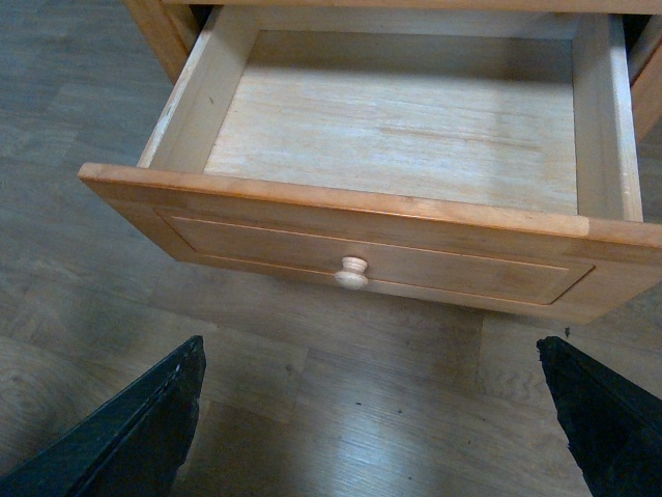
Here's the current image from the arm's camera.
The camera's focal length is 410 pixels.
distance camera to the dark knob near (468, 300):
Dark knob not visible
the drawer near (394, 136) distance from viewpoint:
384 millimeters
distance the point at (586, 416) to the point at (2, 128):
1175 millimeters
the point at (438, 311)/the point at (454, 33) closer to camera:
The point at (454, 33)
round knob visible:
Yes
